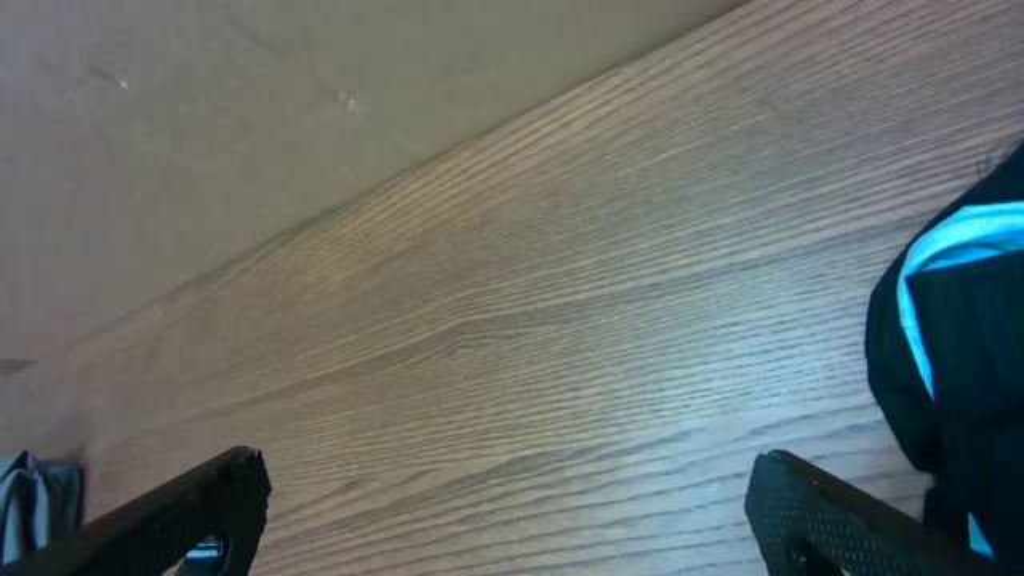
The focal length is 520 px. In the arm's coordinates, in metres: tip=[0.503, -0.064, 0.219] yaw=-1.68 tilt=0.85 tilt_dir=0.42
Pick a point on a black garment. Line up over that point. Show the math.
Black garment: pixel (957, 431)
Spot straight below the gripper: (716, 447)
Error right in the picture ~ 0.102 m
Error up in the picture ~ 0.008 m
Picture right, in the arm's axes = (cos(yaw), sin(yaw)) = (cos(-1.68), sin(-1.68)) = (-0.109, -0.994)
Picture up, in the arm's axes = (-sin(yaw), cos(yaw)) = (0.994, -0.109)
Move = error right * picture right + error up * picture up = 0.102 * (-0.109, -0.994) + 0.008 * (0.994, -0.109) = (-0.003, -0.102) m
New position = tip + move = (0.503, -0.064) + (-0.003, -0.102) = (0.500, -0.166) m
Distance to move = sqrt((-0.003)**2 + (-0.102)**2) = 0.102 m
Lined up before moving (within 0.02 m)? 0.102 >= 0.02, so no
